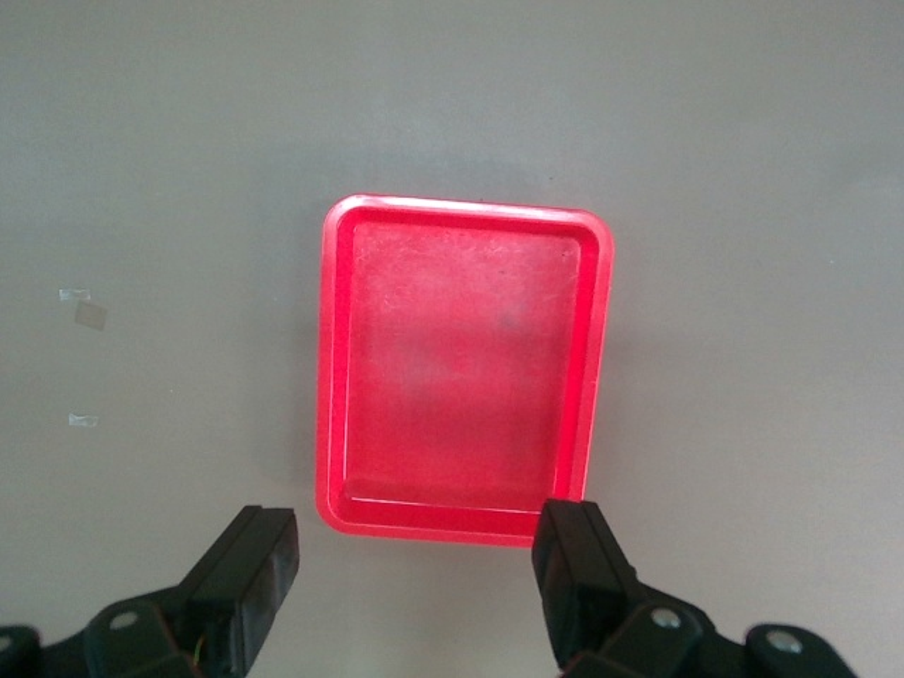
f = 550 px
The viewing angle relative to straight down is 10°.
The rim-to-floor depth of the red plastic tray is 27 mm.
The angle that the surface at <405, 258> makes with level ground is 1°.
